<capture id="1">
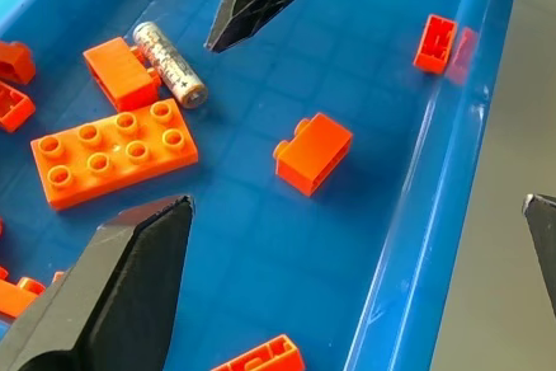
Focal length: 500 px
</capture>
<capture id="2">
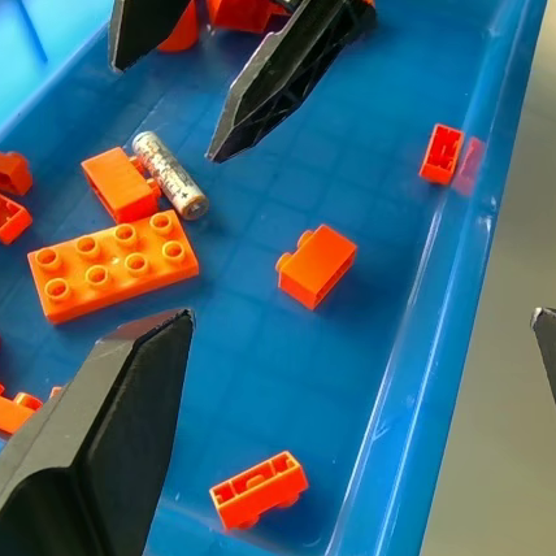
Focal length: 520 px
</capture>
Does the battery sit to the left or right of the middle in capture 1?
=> left
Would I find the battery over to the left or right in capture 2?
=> left
